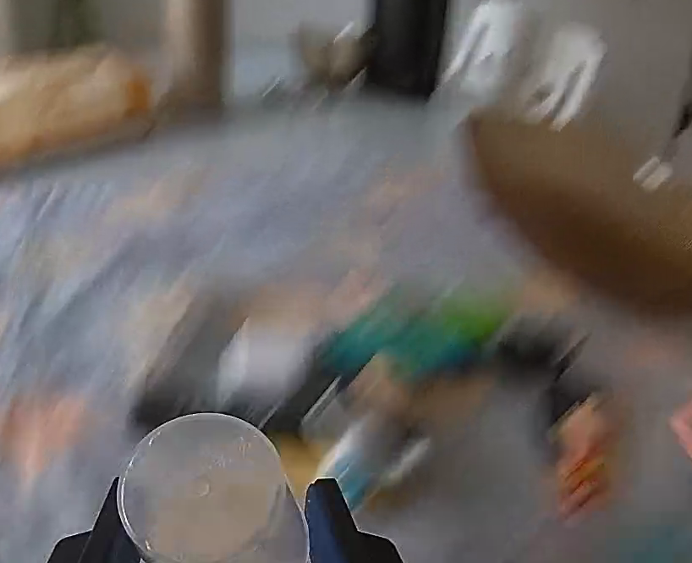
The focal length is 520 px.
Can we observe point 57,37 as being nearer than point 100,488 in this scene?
No

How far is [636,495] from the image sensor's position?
0.732ft

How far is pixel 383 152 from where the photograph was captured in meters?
0.515

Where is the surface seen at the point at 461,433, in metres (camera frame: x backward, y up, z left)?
(-0.238, -0.070, -0.057)

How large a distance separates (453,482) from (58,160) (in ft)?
1.350

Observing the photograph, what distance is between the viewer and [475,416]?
9.77 inches

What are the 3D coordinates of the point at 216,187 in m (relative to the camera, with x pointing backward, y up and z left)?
(-0.396, 0.075, 0.098)

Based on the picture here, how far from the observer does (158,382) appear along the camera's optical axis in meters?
0.227

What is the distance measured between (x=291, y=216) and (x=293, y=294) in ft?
0.299

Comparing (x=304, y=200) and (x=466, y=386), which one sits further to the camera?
(x=304, y=200)

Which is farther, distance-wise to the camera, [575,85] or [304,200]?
[575,85]

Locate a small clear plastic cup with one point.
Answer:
[213,514]

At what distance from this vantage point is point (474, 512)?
203mm

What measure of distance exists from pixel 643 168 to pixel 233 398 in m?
0.450

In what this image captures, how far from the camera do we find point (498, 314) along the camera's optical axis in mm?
270

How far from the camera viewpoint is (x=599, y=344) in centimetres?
31.9

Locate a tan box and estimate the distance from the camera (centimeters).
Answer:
(48, 107), 38.4 centimeters

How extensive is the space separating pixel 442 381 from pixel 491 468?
0.055 m

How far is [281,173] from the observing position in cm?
43.3

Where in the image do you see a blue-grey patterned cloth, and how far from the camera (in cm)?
[23, 344], 22.8 cm

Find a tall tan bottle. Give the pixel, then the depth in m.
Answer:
[192, 23], 0.477 m
